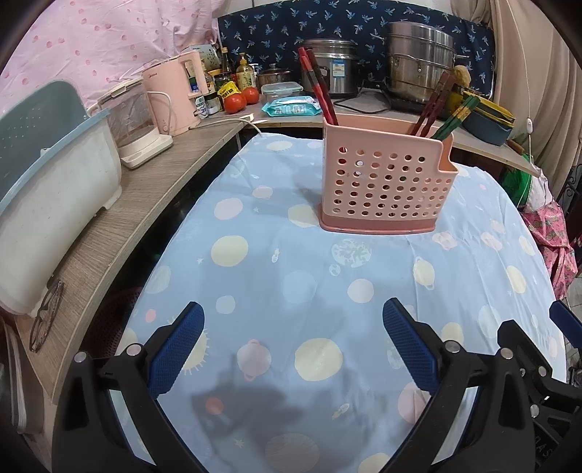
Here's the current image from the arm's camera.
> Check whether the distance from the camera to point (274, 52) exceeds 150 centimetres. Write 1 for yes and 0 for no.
0
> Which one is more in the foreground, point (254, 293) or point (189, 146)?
Point (254, 293)
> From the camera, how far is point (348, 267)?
26.4 centimetres
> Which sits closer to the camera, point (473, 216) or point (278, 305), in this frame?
Point (278, 305)
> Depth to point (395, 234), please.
29.4 centimetres
